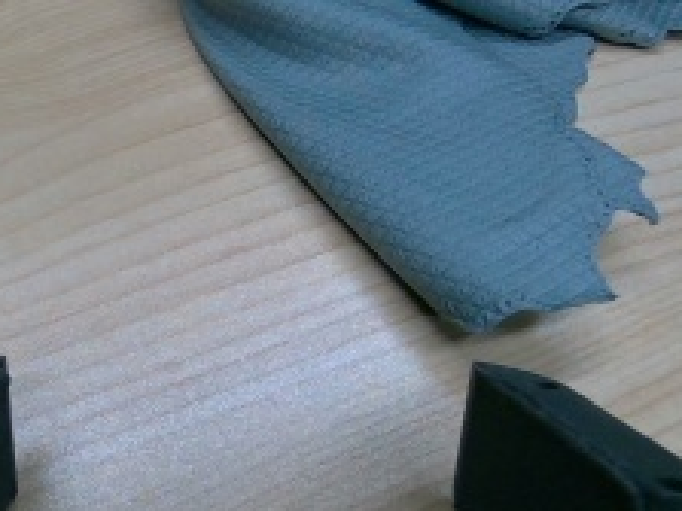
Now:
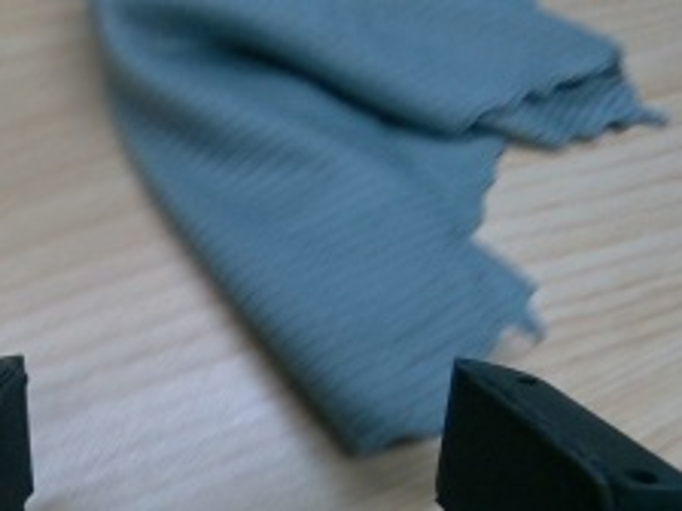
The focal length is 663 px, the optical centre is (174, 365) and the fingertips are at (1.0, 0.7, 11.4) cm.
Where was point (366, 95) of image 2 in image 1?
out of view
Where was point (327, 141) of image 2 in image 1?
[414, 37]
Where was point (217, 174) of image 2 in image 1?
[303, 75]
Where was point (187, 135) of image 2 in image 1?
[268, 39]
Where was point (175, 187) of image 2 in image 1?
[258, 90]
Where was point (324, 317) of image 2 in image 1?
[426, 205]
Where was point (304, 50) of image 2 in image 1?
out of view
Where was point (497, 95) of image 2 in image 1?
out of view
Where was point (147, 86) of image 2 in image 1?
out of view
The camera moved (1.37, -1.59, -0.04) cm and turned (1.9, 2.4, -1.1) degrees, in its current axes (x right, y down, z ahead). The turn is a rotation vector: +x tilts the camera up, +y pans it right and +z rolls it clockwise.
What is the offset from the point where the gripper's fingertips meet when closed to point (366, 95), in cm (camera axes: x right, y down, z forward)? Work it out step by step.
Match in image 1: out of view, so can't triangulate
Depth ≈ 16.6 cm
Right of the camera = (x - centre x) * depth / focal length = (366 - 174) * 16.6 / 663 = 4.8 cm
Down from the camera = (y - centre y) * depth / focal length = (95 - 365) * 16.6 / 663 = -6.8 cm
Offset = (right, down, depth) - fingertips = (4.8, -6.8, 16.6) - (1.0, 0.7, 11.4) = (3.8, -7.5, 5.2) cm
Between the fingers? no
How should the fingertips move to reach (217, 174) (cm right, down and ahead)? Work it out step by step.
Match in image 1: (303, 75)
Lens distortion: small
Without the rotation = (303, 75) rotated by (-1.9, -2.4, 1.1) degrees = (278, 105)
Shift in y = 105 - 174 = -69 px
Pixels from centre = 105 - 365 = -260 px
Depth = (focal length * move down - pixels from centre * move ahead) / shift = (663 * (-1.59) - (-260) * (-0.04)) / (-69) = (-1054.17 - 10.4) / (-69) = -1064.57 / (-69) = 15.4 cm
Right of the camera = (x - centre x) * depth / focal length = (217 - 174) * 15.4 / 663 = 1.0 cm
Down from the camera = (y - centre y) * depth / focal length = (174 - 365) * 15.4 / 663 = -4.4 cm
Offset = (right, down, depth) - fingertips = (1.0, -4.4, 15.4) - (1.0, 0.7, 11.4) = (0.0, -5.1, 4.0) cm
Between the fingers? no
